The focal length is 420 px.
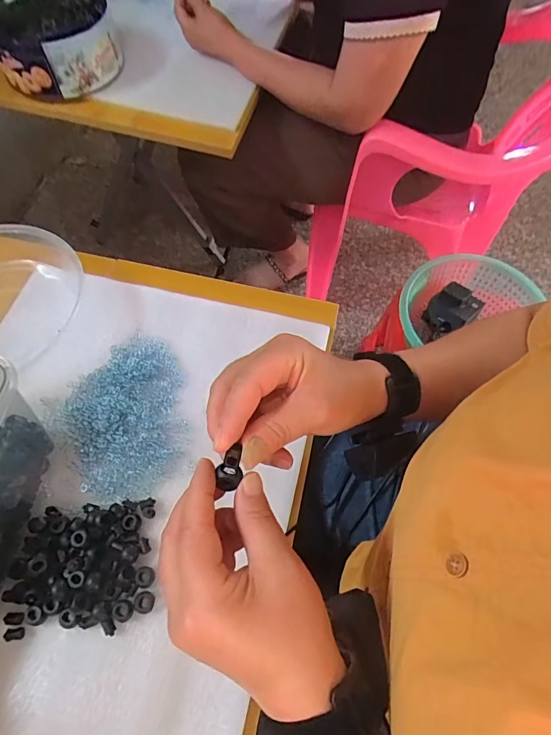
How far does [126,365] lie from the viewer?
46.2cm

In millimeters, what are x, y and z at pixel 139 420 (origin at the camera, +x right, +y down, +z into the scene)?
(-140, 57, 437)

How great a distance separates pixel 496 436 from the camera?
234mm

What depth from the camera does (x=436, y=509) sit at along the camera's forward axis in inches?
9.62

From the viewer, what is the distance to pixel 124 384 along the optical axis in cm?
45.2

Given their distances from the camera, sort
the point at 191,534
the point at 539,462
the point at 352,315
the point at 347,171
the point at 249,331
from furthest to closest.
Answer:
the point at 352,315, the point at 347,171, the point at 249,331, the point at 191,534, the point at 539,462

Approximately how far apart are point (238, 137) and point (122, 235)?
0.608 m

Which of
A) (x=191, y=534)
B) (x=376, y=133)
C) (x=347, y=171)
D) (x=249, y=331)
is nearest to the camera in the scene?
(x=191, y=534)

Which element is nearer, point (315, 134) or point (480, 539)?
point (480, 539)

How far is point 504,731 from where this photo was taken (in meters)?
0.150

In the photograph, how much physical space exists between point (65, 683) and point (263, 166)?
733 mm

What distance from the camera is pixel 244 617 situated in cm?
20.2

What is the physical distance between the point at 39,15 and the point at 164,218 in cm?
50.3

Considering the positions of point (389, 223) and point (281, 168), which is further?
point (389, 223)

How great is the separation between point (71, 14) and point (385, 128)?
50.8cm

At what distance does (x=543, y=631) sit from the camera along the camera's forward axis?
0.554 feet

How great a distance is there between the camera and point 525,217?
4.065 ft

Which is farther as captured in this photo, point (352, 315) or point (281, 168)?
point (352, 315)

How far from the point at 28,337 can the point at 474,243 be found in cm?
83.1

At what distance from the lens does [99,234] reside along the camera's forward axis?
116.3 centimetres

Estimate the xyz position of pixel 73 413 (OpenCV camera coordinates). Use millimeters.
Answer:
(-207, 50, 439)

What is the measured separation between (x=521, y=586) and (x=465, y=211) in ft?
2.773

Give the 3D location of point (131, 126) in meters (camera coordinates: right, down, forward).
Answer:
(-0.217, -0.359, 0.674)
